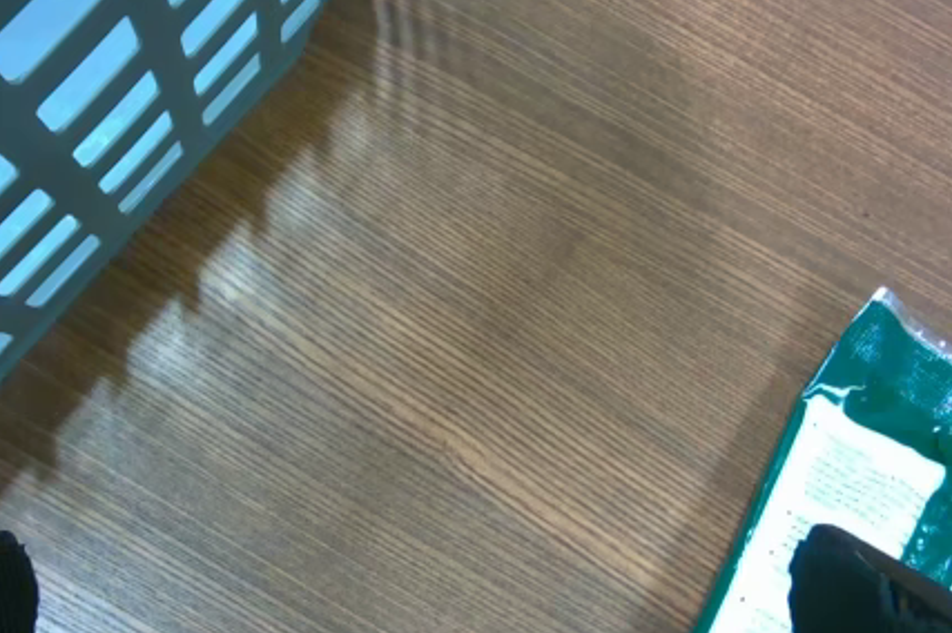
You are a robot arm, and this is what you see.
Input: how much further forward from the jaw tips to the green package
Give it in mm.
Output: 137 millimeters.
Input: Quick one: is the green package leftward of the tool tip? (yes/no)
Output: No.
